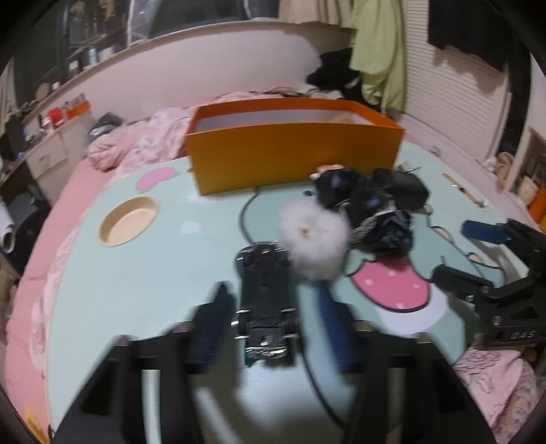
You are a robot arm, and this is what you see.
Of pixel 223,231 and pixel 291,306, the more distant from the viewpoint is pixel 223,231.
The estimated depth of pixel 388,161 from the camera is 22 centimeters.
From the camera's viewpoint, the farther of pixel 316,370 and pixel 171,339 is pixel 316,370.
